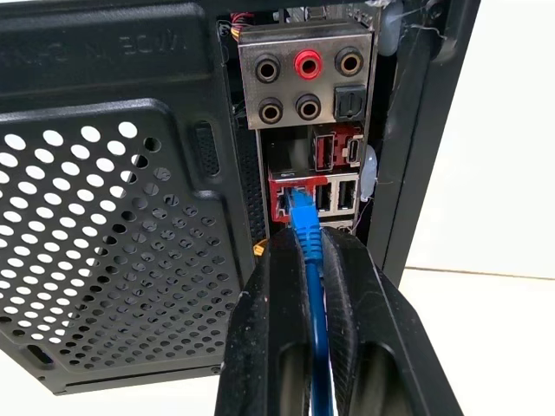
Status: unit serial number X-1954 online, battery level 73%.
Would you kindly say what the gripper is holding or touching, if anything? The gripper is holding a bright-blue cable by its connector end.
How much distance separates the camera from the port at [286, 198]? Depth: 12.1 cm.
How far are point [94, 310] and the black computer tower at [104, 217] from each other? Roughly 5.6 cm in a straight line.
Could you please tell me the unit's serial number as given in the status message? The unit's serial number is X-1954.
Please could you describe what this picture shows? A black gripper holds a blue network cable at the ports on the back of a black computer case, against a white background.
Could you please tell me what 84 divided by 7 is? 84 divided by 7 is 12.
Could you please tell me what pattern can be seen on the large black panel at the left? The panel has a pattern of many small round holes arranged in rows.
